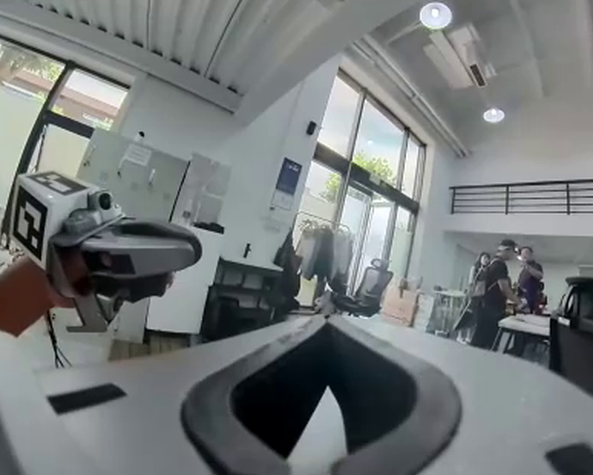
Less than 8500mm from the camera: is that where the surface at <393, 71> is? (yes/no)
Yes.
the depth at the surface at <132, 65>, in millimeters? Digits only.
1832
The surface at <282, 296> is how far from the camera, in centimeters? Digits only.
302.6
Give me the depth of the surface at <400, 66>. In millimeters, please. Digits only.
3376
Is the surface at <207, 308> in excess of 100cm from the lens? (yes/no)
Yes.
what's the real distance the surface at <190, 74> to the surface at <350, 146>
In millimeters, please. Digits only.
2869
